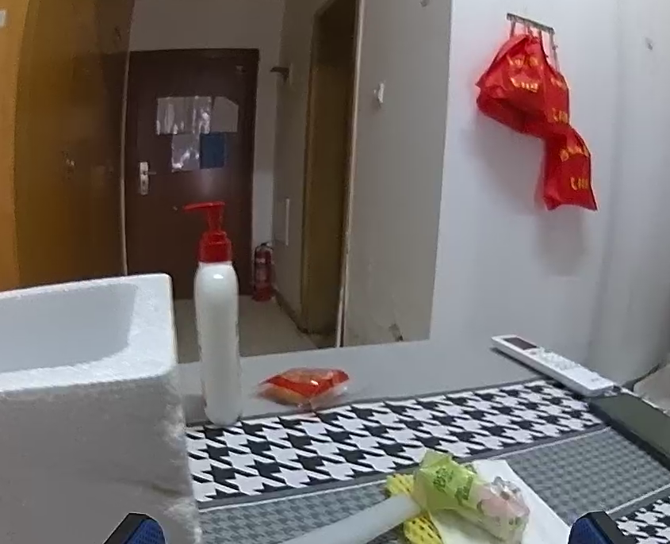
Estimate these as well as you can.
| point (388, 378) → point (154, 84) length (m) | 3.718 |
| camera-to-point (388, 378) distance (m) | 0.546 |
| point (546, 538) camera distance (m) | 0.257 |
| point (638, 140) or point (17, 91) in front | point (17, 91) |
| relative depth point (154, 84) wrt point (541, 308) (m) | 1.850 |
